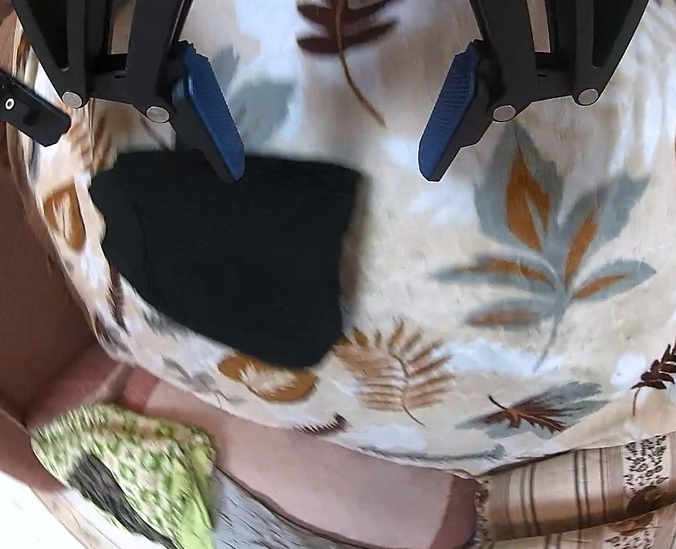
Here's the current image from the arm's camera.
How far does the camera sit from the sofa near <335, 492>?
0.476 m.

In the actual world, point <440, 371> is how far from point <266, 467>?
0.422 m.

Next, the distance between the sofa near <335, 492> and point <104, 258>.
0.535 m.

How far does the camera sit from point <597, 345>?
0.180 m.

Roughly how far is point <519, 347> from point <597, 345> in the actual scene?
0.072 m.

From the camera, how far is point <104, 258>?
0.346 m.

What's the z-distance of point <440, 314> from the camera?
0.219 m.

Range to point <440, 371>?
0.260 m.

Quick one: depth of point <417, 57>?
0.122 m.

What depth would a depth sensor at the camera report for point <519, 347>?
0.200 m.

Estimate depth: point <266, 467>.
0.497 m.

